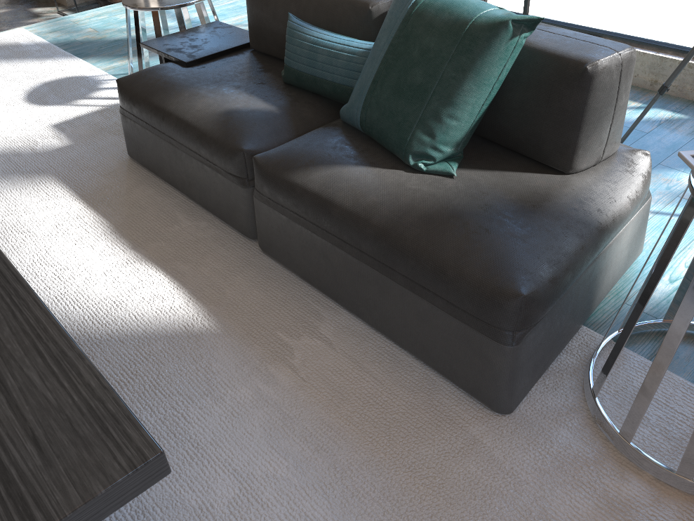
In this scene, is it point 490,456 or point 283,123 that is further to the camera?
point 283,123

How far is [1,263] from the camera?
162 centimetres

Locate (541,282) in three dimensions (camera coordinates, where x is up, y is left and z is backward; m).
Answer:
(-0.05, -0.44, -1.41)

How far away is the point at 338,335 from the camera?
1783 millimetres

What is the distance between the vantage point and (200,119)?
7.22ft

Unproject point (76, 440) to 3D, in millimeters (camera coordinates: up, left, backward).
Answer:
(-335, 504, -1155)

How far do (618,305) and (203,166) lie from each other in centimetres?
145

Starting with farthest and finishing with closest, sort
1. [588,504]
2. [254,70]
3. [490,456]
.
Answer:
[254,70], [490,456], [588,504]

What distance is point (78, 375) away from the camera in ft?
4.23

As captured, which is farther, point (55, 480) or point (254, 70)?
point (254, 70)

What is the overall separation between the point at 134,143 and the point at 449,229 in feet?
5.41

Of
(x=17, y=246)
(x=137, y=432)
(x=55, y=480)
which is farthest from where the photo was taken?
(x=17, y=246)

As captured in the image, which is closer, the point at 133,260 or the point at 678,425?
the point at 678,425

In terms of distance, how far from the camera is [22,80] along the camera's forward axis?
3.65 m

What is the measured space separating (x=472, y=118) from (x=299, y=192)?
1.74 feet

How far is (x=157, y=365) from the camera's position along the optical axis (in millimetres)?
1716

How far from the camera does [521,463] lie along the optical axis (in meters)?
1.42

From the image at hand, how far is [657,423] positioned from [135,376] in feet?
4.37

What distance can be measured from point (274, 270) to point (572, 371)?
0.96 m

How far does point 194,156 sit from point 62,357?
108 cm

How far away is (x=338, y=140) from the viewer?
1921mm

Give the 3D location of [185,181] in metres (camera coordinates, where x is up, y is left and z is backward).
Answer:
(0.30, 0.62, -2.39)

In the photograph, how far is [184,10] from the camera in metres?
3.42
